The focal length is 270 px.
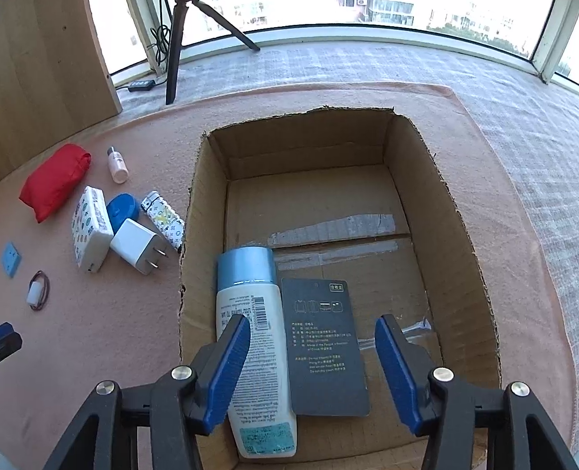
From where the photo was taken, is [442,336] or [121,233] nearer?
[442,336]

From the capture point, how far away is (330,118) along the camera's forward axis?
0.684ft

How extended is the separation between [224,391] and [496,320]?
21.3cm

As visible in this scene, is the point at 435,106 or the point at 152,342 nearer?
the point at 152,342

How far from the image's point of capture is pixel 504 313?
0.563 feet

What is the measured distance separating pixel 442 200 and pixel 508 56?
62.9cm

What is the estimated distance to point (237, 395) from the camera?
0.461ft

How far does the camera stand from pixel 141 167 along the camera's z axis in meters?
0.291

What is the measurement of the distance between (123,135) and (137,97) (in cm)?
11.5

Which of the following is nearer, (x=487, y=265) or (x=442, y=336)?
(x=442, y=336)

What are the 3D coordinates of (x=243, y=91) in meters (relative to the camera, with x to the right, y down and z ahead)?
(-0.066, -0.197, 0.338)

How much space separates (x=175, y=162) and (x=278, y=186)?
0.134m

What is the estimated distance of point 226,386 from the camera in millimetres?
80

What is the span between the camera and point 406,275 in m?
0.195

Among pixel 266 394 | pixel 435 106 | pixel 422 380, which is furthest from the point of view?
pixel 435 106

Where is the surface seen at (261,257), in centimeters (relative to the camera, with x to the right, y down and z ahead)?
(-2.0, 1.6, 18.8)

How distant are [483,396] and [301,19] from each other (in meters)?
0.584

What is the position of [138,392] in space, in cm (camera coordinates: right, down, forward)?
(-5.0, 4.9, 6.7)

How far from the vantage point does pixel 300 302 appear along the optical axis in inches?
7.50

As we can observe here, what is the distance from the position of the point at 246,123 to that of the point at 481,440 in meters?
0.278

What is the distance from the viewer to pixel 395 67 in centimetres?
36.1

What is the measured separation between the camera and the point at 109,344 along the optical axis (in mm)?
194

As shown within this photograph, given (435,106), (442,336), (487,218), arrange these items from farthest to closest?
(435,106), (487,218), (442,336)
